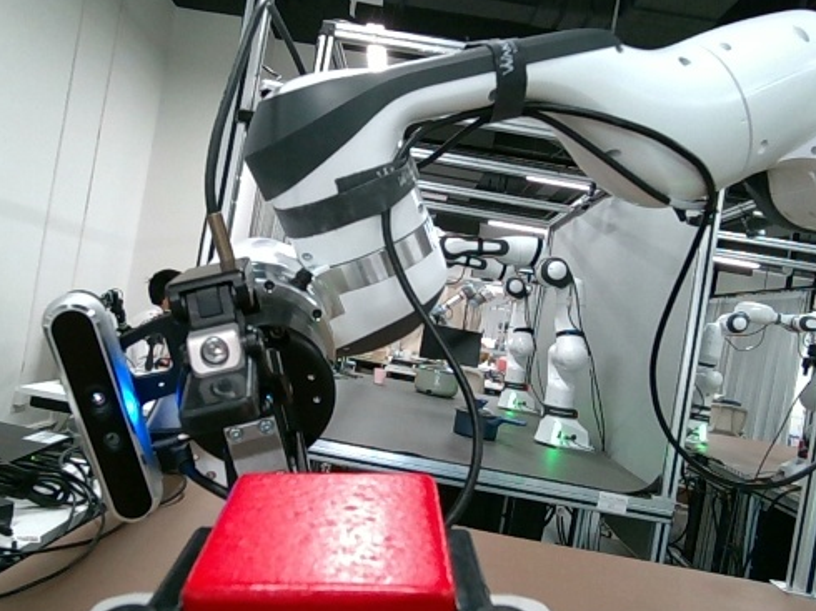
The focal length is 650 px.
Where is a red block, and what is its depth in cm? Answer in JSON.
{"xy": [320, 590], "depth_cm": 11.5}
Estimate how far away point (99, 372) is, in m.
0.313
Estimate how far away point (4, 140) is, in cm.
292.0
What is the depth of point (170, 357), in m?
0.339
